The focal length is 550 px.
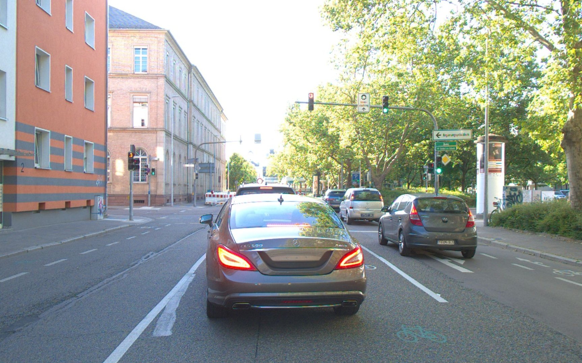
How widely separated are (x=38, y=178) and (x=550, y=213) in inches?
695

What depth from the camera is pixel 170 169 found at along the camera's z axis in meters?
46.8

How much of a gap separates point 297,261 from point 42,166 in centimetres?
1746

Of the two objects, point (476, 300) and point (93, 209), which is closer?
point (476, 300)

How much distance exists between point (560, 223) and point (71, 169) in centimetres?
1853

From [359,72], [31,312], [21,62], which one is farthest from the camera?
[359,72]

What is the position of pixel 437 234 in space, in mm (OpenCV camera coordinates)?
(3309, 1139, 12360)

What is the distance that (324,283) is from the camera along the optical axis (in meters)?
5.64

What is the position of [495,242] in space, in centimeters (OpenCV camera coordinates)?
(643, 184, 1716)

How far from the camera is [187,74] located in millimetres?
55528

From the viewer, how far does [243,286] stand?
5.52m

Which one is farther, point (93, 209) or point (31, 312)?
point (93, 209)

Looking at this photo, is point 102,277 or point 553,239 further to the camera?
point 553,239

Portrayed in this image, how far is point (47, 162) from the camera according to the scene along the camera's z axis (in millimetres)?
20361

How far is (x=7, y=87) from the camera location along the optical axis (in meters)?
17.2

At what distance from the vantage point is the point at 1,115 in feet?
56.4

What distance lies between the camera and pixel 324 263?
5.72m

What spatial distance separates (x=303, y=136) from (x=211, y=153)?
13.6 meters

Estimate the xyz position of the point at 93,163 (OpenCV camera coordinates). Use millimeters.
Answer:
(-9209, -799, 25380)

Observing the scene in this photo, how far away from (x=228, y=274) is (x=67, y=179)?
18.4 m

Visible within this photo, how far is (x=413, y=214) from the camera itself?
12.7 m

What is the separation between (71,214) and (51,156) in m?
3.33

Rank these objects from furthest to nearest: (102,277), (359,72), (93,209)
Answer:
(359,72), (93,209), (102,277)
